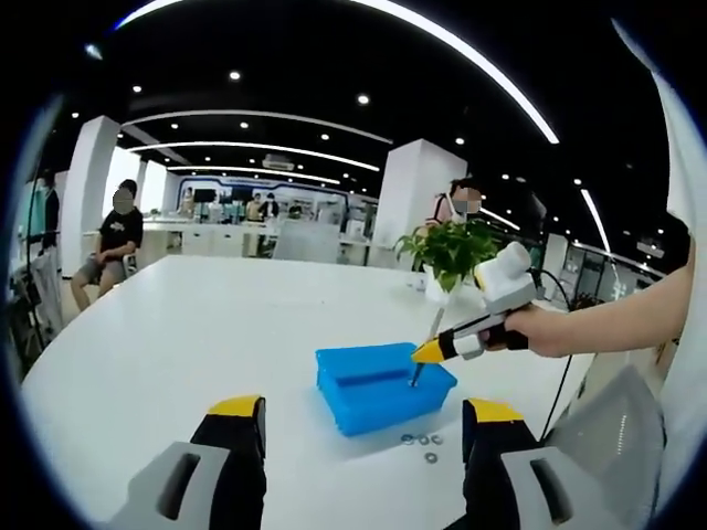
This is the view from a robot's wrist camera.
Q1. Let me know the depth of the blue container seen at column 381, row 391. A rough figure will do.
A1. Approximately 33 centimeters.

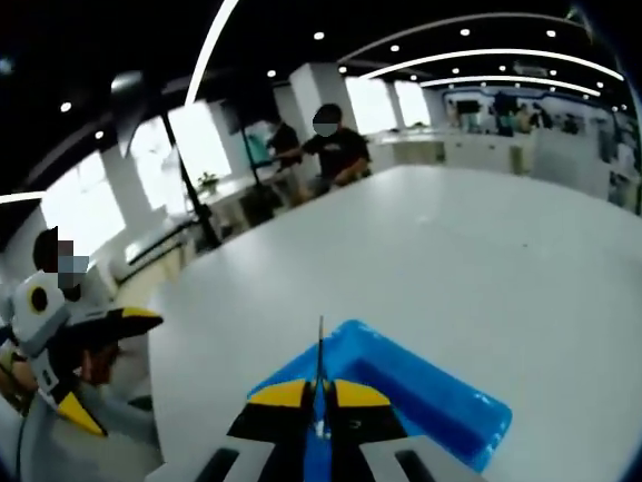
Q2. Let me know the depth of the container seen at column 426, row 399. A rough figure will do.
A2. Approximately 15 centimeters.

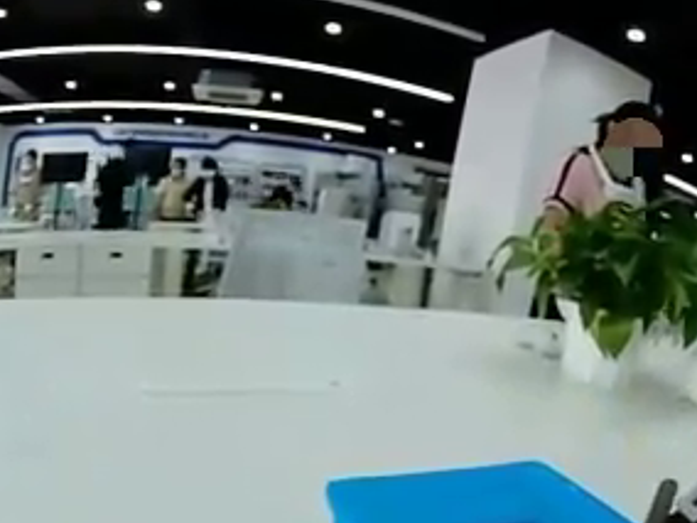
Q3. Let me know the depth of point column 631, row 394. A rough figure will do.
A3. Approximately 73 centimeters.

